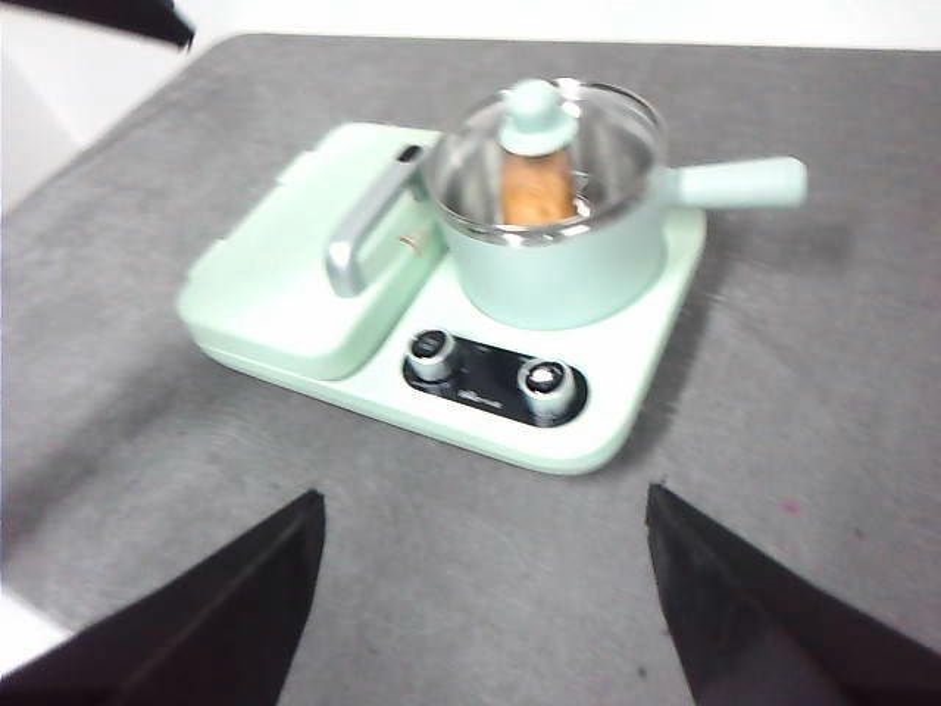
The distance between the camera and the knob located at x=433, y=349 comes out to 438 mm.
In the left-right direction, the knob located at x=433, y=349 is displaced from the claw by 33 mm left.
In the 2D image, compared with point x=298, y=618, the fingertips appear higher.
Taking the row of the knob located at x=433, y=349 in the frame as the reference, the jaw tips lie below it.
